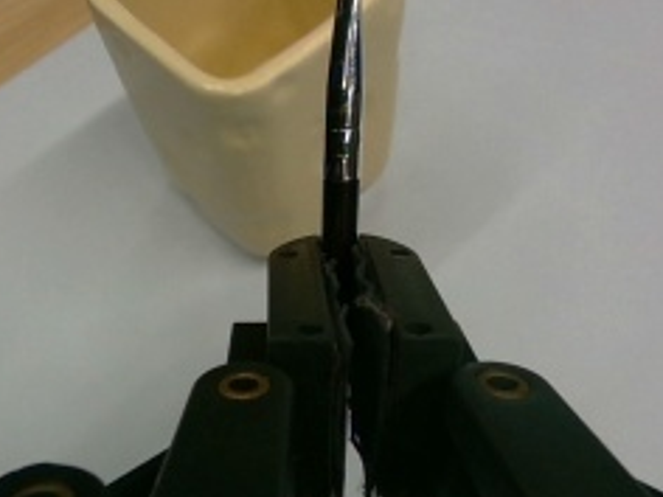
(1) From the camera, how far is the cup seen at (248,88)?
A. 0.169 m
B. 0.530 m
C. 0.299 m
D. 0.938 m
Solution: A
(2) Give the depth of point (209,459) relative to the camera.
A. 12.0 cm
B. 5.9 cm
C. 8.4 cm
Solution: B
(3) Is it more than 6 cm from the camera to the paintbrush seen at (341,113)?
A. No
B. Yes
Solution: B
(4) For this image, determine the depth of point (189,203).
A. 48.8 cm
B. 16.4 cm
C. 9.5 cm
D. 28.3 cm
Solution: D
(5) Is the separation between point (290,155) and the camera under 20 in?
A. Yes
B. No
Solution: A
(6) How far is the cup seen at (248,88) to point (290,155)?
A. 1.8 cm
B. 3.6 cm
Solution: B
